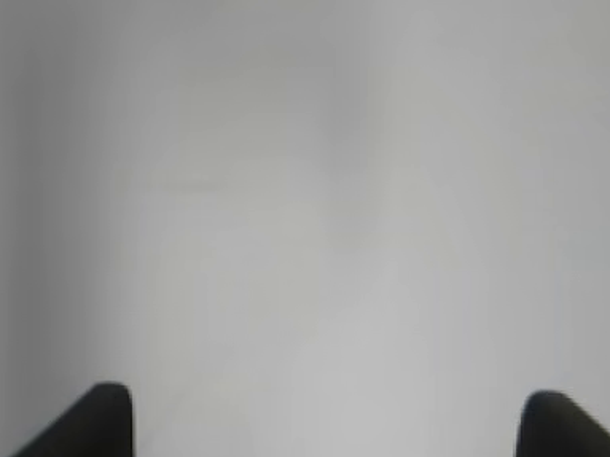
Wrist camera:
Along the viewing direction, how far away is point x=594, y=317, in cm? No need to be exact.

35 cm or so.

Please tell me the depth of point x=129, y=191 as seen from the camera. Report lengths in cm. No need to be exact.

Maybe 35 cm.

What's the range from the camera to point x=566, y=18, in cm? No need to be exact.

It's about 34 cm away.

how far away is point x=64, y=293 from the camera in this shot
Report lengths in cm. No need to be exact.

That's 35 cm.

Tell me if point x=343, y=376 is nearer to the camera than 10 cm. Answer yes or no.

no

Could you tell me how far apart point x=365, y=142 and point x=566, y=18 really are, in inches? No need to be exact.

Somewhere around 4 in.

